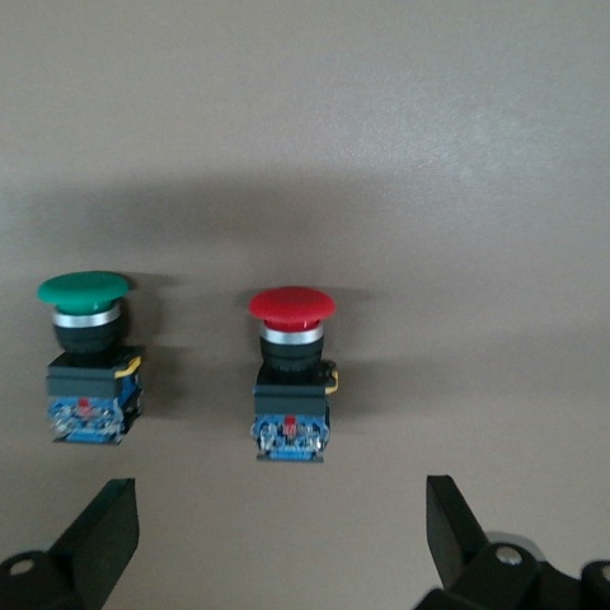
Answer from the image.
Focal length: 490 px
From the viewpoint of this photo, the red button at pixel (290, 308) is 221 mm away.
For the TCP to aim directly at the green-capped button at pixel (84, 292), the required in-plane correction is 91 mm to the left and 59 mm up.
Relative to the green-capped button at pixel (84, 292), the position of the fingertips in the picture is lower.
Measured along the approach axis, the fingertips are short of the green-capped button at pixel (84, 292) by 63 mm.
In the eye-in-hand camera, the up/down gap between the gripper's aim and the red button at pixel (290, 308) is 52 mm up.
